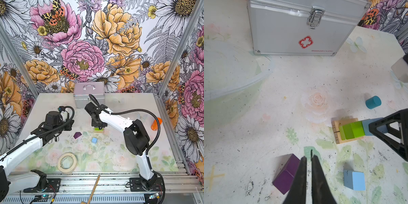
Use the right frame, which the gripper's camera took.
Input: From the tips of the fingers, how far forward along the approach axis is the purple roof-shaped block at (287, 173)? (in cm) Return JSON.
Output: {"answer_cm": 6.0}
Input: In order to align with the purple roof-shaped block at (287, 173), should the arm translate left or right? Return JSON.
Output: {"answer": "left"}
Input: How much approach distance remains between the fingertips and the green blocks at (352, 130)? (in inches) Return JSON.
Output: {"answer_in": 4.8}
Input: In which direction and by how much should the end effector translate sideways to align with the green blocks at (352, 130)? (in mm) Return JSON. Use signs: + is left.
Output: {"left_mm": -89}
